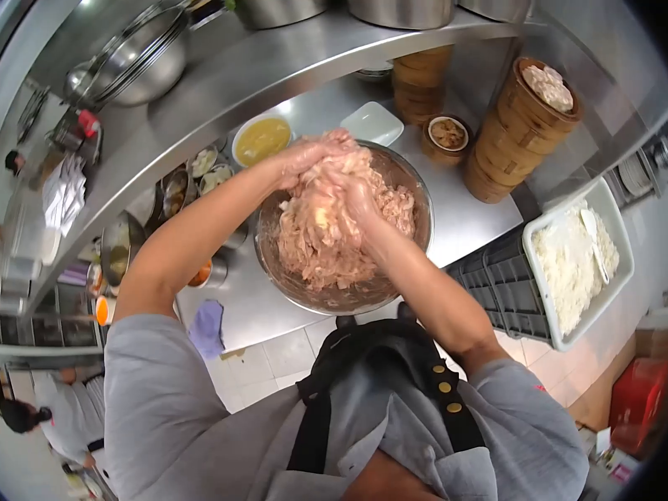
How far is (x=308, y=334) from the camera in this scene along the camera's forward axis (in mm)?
1495

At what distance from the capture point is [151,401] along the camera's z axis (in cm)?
13.5

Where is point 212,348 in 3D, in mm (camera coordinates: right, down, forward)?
(-335, 278, 630)

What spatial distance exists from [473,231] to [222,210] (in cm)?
61.0

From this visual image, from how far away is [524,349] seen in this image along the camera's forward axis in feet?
3.965

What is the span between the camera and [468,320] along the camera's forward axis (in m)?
0.307

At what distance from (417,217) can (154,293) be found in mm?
524

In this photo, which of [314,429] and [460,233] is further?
[460,233]

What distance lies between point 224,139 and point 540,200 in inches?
39.43

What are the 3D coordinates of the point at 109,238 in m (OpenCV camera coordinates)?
(-0.611, -0.029, 0.511)

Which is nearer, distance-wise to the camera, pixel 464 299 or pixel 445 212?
pixel 464 299

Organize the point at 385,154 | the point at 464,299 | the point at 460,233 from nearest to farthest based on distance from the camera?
the point at 464,299, the point at 385,154, the point at 460,233

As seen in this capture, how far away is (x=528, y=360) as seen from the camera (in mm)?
1163

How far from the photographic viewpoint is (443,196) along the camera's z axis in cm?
64.8

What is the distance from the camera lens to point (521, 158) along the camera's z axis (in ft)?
1.244

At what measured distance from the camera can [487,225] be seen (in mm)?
608

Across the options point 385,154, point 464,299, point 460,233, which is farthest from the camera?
point 460,233

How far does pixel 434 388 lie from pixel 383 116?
68.7 centimetres

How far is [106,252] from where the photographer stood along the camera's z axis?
51.3 centimetres

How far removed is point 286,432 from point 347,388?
0.112m

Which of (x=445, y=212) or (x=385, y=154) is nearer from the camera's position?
(x=385, y=154)

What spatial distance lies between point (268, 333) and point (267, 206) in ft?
1.084

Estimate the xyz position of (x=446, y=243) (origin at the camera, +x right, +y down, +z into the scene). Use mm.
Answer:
(301, -17, 649)
